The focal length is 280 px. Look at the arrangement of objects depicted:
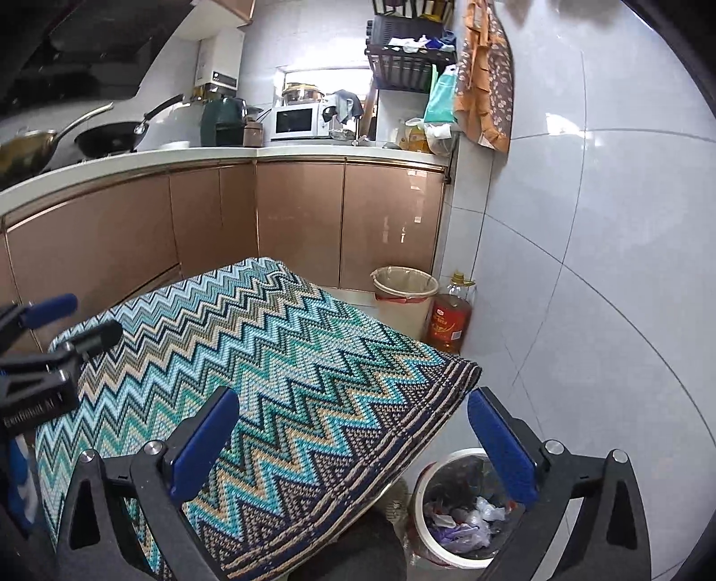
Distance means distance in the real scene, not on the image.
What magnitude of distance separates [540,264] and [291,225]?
109.3cm

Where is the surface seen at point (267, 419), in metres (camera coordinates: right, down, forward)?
(-0.093, 0.118, 0.269)

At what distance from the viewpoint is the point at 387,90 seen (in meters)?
1.30

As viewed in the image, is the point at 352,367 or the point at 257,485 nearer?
the point at 257,485

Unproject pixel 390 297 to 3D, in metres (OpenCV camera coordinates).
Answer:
(0.136, -0.048, 1.023)

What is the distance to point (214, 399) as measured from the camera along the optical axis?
9.3cm

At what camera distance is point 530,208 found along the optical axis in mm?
588

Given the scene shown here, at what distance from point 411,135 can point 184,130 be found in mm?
1334

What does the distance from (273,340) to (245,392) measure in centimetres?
10.4

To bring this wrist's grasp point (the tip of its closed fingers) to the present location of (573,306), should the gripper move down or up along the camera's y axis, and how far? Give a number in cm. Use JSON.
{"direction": "up", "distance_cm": 4.3}

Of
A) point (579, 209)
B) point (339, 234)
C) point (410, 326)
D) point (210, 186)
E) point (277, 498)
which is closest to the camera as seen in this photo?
point (277, 498)

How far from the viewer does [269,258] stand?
657 millimetres

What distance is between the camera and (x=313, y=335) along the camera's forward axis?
1.334 feet

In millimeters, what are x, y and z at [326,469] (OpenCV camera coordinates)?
(-26, 146, 221)

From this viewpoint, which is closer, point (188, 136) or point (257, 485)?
point (257, 485)

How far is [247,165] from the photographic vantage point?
1060 millimetres

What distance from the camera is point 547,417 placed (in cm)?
43.1

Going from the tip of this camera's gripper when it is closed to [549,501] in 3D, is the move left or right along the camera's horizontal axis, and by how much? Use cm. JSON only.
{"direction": "right", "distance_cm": 4.9}

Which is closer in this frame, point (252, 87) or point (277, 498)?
point (277, 498)

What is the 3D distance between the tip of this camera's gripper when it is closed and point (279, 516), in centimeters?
15.6

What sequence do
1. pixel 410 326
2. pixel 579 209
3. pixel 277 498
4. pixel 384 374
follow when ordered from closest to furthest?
pixel 277 498 → pixel 384 374 → pixel 579 209 → pixel 410 326

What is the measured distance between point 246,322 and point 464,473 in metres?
0.51

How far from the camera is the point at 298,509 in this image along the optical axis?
0.599ft

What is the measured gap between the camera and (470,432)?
79.0 centimetres

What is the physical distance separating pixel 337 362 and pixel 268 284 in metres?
0.27

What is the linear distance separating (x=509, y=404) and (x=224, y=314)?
2.311 ft

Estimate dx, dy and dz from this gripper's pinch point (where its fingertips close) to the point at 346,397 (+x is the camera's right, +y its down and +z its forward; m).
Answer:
(-0.011, 0.064, 0.179)
